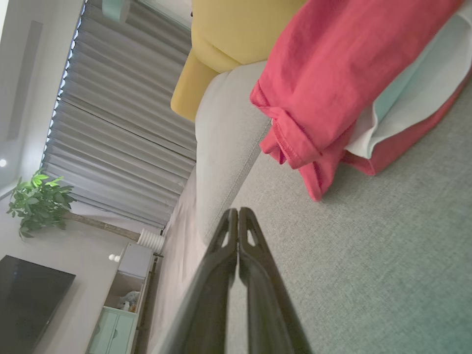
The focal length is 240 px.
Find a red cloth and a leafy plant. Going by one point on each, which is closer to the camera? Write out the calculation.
Red cloth: pixel (352, 41), depth ≈ 15.9 cm
Leafy plant: pixel (42, 199), depth ≈ 280.3 cm
Compare the depths: 15.9 < 280.3
Closer to the camera: red cloth
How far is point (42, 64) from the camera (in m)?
2.967
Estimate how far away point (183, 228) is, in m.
2.741
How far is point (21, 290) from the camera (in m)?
2.203
